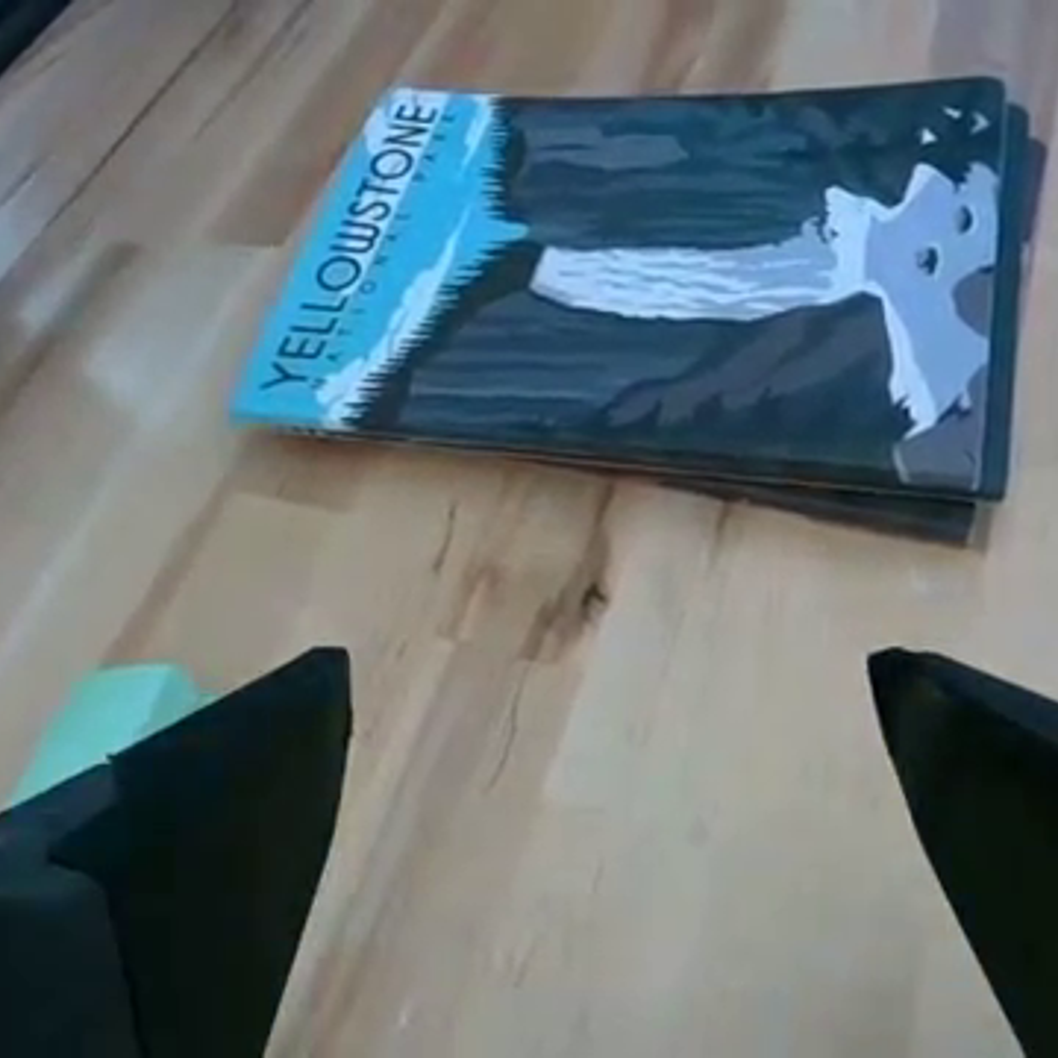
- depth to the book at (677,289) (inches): 11
